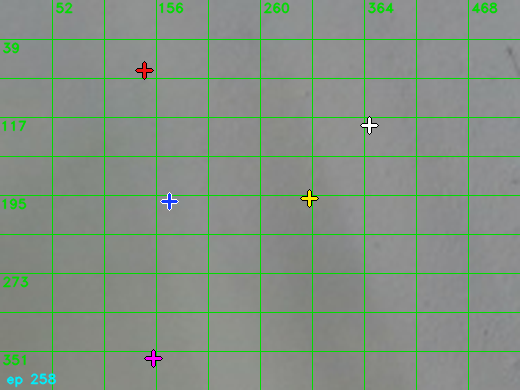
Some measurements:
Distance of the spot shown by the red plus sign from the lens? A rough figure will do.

Its depth is about 23 centimetres.

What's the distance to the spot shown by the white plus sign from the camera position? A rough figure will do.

The camera is 23 centimetres from the spot shown by the white plus sign.

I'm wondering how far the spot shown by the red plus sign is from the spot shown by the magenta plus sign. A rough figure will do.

Around 11 centimetres, point to point.

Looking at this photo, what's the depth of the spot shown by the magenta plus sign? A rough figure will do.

Estimated at 22 centimetres.

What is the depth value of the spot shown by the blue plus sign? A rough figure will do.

23 centimetres from the camera.

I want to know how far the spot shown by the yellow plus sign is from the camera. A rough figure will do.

Depth: 22 centimetres.

